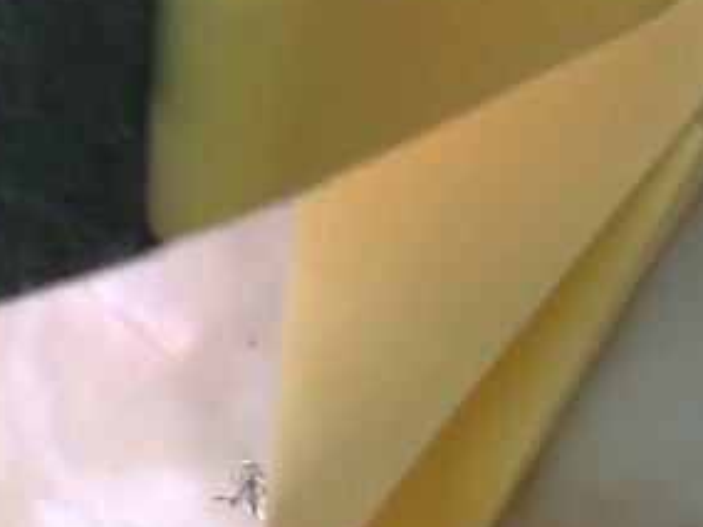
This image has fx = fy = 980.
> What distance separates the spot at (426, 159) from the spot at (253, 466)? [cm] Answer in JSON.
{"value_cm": 4.0}
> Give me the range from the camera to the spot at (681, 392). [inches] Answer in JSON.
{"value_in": 3.1}
